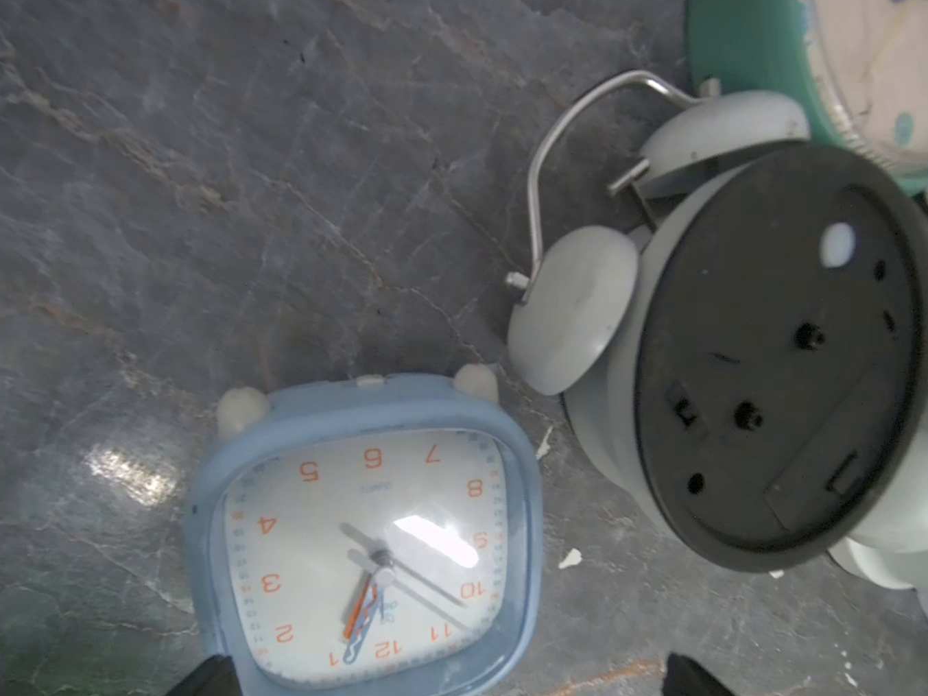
Say the depth of the blue clock at (366, 559).
A. 5 in
B. 8 in
-> A
What horizontal-and-vertical displacement aligns the gripper with the blue clock at (366, 559)?
A. right: 1 in, then up: 0 in
B. left: 1 in, then up: 0 in
-> B
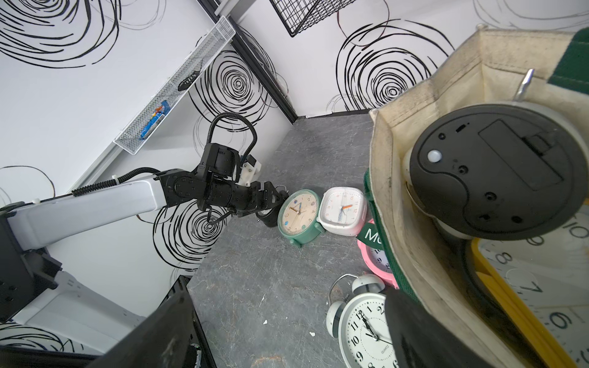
Say the depth of the canvas bag at (392, 159).
A. 15 in
B. 5 in
C. 9 in
D. 3 in
-> C
What horizontal-and-vertical displacement aligns the gripper with the canvas bag at (392, 159)?
A. left: 4 in, then up: 0 in
B. right: 4 in, then up: 0 in
-> B
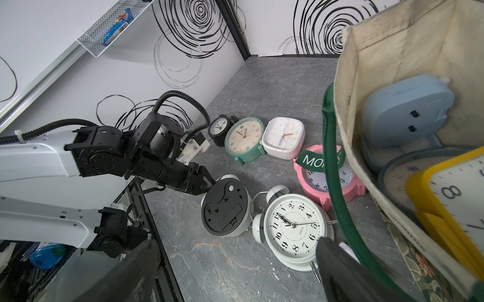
Say the depth of the cream canvas bag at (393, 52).
A. 8 in
B. 31 in
C. 16 in
-> A
What horizontal-and-vertical displacement aligns the gripper with the cream canvas bag?
A. left: 7 in, then down: 4 in
B. left: 7 in, then up: 4 in
C. right: 7 in, then up: 4 in
D. right: 7 in, then down: 4 in
-> C
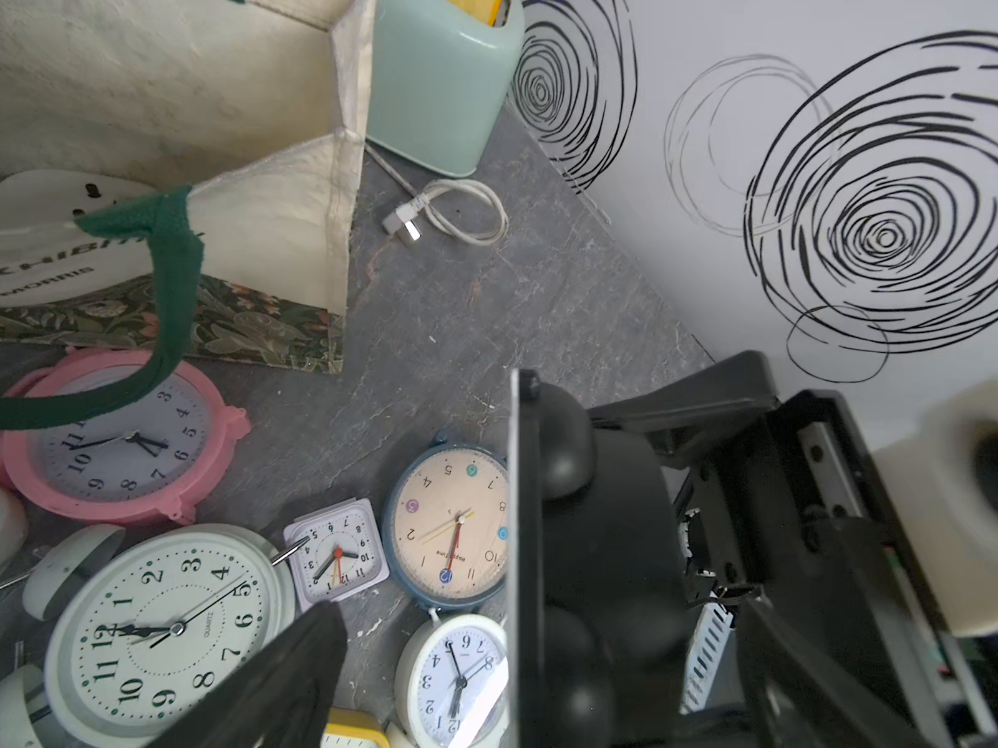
Say the depth of the cream canvas bag at (140, 117).
A. 45 in
B. 21 in
C. 10 in
-> C
What horizontal-and-vertical displacement aligns the gripper with the cream canvas bag at (140, 117)?
A. right: 10 in, then up: 4 in
B. left: 10 in, then down: 4 in
C. left: 10 in, then up: 4 in
D. right: 10 in, then down: 4 in
-> C
